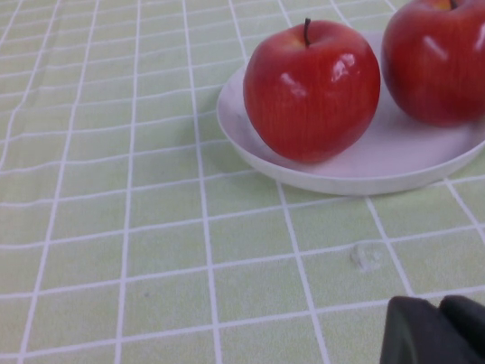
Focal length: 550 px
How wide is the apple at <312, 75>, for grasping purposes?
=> 80 mm
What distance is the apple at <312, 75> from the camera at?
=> 296 mm
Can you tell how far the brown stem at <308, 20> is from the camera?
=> 323 mm
